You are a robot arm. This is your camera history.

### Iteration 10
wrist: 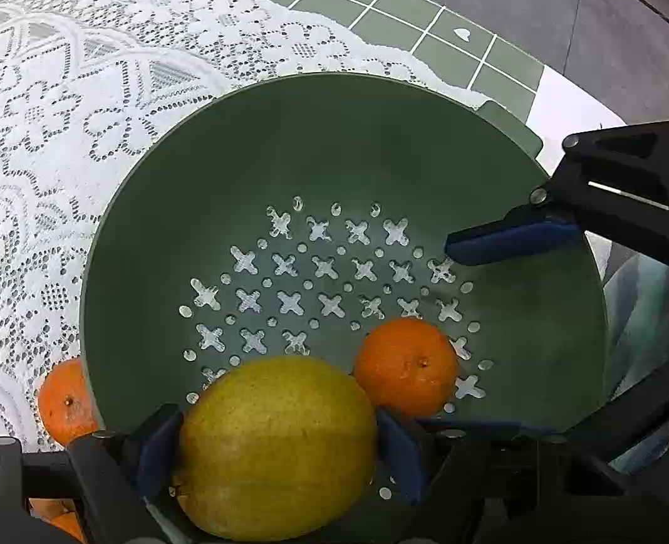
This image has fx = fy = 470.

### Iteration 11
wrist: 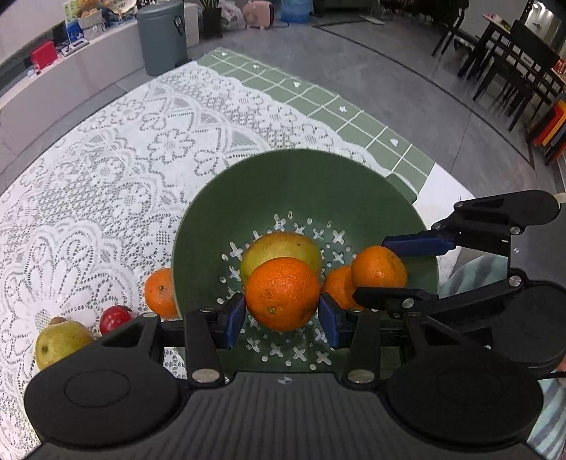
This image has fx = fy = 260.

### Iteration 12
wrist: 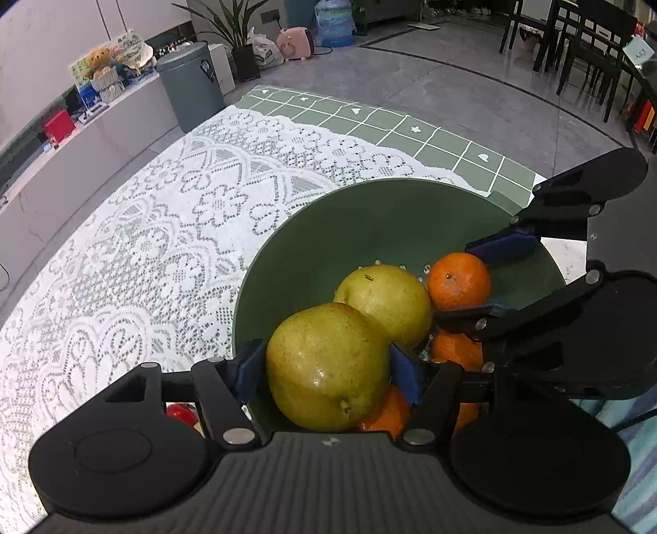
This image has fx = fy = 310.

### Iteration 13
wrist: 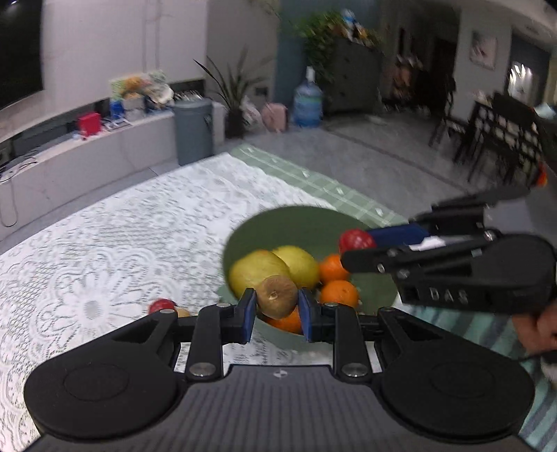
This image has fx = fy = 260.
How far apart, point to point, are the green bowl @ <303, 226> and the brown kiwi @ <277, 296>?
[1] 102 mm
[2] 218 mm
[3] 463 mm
2
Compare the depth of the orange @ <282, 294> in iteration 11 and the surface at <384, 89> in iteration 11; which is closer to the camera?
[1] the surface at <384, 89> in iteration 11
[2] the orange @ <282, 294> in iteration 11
2
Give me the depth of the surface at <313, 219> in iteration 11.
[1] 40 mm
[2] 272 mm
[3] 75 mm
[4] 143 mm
2
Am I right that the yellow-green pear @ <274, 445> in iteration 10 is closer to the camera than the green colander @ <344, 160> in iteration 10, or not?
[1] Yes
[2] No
1
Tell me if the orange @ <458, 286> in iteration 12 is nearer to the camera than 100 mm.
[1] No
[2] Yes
1
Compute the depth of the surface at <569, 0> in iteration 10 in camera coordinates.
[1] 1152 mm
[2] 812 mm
1
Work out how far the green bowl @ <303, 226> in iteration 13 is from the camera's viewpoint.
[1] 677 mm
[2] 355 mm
2
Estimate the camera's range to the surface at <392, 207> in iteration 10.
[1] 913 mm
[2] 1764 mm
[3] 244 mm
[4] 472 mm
3
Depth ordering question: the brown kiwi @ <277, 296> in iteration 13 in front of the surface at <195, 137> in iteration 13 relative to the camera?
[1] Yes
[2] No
1
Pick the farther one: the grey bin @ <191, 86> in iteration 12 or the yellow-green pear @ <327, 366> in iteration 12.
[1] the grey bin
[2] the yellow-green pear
1
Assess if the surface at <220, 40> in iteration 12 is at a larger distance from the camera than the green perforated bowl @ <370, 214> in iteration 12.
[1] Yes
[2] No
1
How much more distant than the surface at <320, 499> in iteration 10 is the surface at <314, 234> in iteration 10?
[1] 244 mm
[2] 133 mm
2
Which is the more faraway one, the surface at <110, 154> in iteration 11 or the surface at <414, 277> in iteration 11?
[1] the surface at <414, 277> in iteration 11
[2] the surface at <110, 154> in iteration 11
2
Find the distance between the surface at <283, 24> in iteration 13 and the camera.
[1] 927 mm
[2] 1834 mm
2
